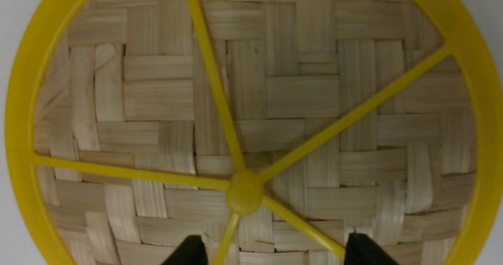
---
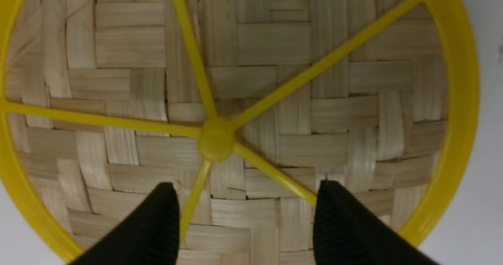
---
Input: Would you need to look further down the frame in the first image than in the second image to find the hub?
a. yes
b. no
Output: a
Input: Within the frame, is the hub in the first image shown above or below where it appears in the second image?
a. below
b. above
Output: a
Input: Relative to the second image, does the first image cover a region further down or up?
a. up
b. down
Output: a
